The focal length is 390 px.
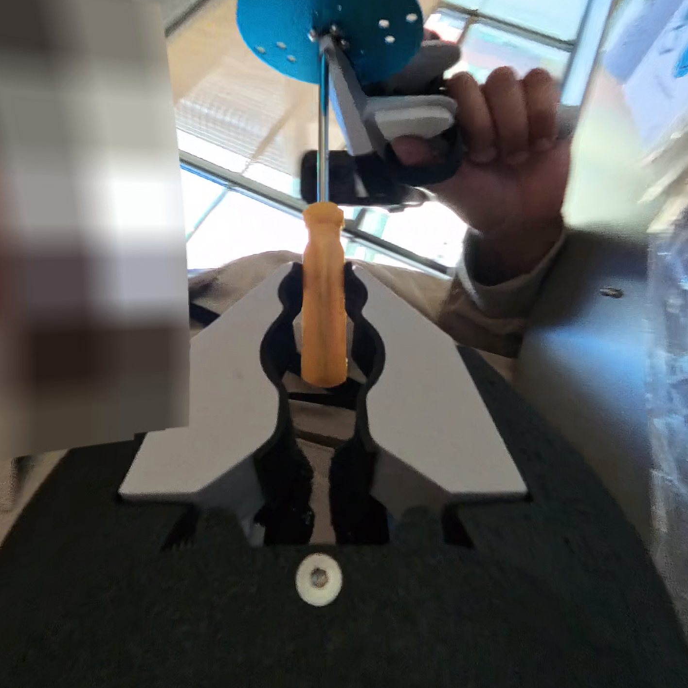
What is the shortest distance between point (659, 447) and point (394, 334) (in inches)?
4.21

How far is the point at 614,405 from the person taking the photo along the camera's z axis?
170 millimetres

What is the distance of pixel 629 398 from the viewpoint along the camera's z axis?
0.163 metres

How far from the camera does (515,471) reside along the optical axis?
0.070 metres

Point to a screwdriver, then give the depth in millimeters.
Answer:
[323,296], 139 millimeters

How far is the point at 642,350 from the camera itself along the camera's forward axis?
6.56 inches

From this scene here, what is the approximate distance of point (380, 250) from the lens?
215.2 cm

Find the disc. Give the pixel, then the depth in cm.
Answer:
(315, 9), 14.4 cm

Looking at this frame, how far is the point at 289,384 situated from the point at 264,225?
6.677ft

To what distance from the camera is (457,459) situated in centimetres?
7.2

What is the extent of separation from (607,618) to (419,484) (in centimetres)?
2.7

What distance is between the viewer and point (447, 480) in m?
0.068

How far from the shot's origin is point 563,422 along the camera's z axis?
0.658 feet

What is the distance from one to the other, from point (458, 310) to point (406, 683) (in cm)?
34.8

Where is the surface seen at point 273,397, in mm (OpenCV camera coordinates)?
(-15, 10, 81)

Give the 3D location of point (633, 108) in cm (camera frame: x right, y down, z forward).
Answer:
(20.5, -16.9, 27.4)
